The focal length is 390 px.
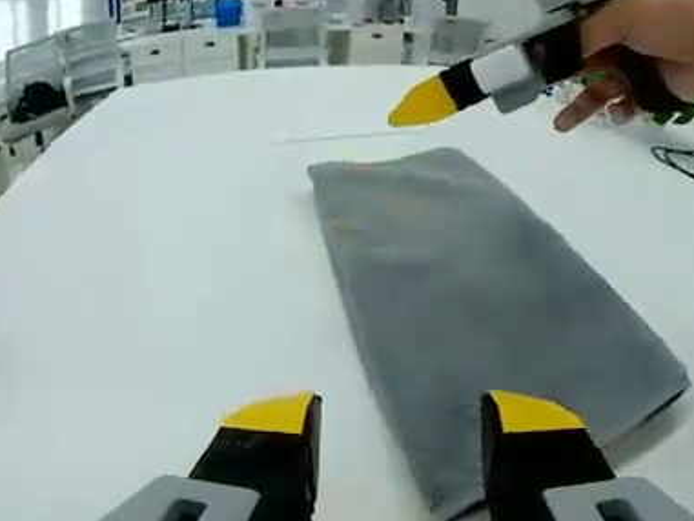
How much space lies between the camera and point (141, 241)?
32.6 cm

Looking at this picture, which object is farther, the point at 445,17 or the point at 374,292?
the point at 445,17

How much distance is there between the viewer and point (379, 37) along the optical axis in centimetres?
243.7

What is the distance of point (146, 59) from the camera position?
2185 millimetres

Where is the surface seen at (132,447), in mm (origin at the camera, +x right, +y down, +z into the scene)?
(-125, 105, 174)

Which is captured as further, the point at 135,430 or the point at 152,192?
the point at 152,192

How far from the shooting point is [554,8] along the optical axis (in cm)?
16.3

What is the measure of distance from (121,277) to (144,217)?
93mm

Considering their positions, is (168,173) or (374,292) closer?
(374,292)

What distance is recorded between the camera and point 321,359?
23.2 cm

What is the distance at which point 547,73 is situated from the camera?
7.50 inches

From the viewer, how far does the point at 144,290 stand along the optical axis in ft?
0.90

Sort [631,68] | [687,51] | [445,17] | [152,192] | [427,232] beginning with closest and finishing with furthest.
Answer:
[687,51], [631,68], [427,232], [152,192], [445,17]

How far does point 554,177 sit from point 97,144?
71.2cm

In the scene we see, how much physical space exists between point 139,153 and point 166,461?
463 mm

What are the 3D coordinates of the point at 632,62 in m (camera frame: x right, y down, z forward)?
(0.173, -0.122, 0.167)

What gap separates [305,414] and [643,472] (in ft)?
0.64

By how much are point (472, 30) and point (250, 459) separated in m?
3.09

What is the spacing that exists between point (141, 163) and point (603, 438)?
1.845 feet

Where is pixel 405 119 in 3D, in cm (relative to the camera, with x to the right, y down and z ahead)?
(3.5, -9.0, 23.3)

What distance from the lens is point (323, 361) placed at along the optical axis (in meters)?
0.23

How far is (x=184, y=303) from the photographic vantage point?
268 mm

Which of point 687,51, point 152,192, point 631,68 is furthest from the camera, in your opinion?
point 152,192
